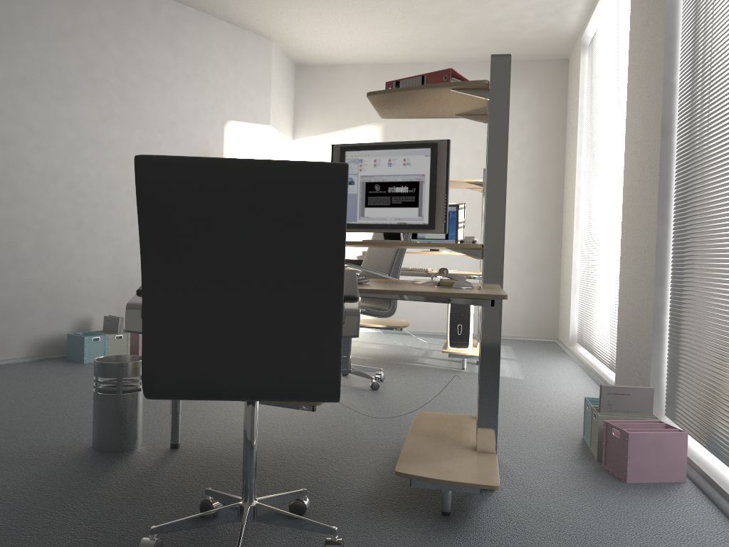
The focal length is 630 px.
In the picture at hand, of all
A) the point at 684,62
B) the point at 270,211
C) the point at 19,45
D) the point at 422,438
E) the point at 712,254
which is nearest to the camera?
the point at 270,211

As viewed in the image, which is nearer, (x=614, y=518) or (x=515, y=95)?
(x=614, y=518)

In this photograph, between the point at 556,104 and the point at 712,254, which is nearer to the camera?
the point at 712,254

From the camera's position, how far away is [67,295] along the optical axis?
189 inches

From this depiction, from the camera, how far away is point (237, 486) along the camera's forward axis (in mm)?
2247

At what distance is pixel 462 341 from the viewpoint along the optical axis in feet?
15.8

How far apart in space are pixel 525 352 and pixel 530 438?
2947 millimetres

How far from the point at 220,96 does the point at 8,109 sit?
1942mm

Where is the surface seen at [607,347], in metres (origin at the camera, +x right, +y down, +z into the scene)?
(1.76, 0.54, 4.58)

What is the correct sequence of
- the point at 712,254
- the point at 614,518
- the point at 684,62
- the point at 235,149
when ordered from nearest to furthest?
the point at 614,518
the point at 712,254
the point at 684,62
the point at 235,149

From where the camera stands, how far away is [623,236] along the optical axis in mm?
3891

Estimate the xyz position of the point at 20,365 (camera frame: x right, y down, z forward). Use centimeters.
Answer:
(-240, 64, 440)

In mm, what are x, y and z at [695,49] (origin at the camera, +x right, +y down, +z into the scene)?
(1628, -1100, 3102)

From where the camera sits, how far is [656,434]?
2414 millimetres

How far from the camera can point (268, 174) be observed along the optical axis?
1.45 meters

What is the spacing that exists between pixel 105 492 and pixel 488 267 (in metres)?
1.54

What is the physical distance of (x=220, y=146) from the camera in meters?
5.92

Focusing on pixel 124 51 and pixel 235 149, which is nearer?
pixel 124 51

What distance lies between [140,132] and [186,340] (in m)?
4.20

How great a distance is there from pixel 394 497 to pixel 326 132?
551 centimetres

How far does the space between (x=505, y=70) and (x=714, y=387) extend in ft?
4.93

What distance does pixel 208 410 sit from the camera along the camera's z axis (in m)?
3.31

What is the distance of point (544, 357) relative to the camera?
5.52 m
